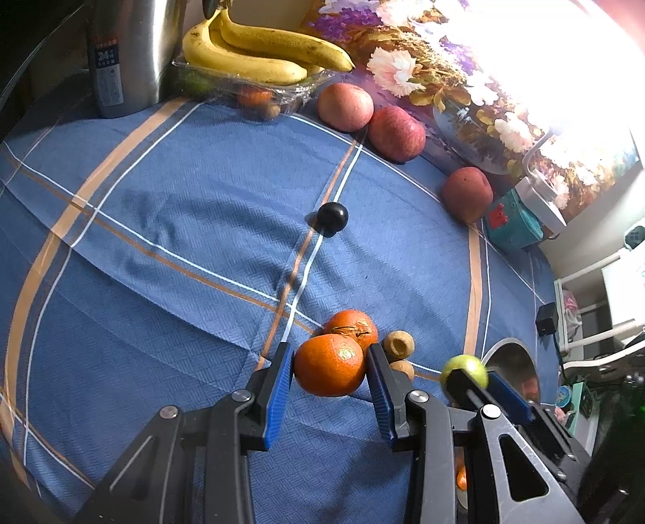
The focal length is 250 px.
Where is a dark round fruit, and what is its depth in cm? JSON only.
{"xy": [332, 215], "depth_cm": 20.9}
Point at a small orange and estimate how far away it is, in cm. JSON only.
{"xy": [327, 364], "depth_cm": 10.6}
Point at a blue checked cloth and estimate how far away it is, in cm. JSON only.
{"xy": [162, 257], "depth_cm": 15.8}
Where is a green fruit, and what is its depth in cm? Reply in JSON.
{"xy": [464, 361], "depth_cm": 15.2}
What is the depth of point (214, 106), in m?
0.218
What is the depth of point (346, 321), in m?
0.171
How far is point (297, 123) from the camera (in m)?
0.254
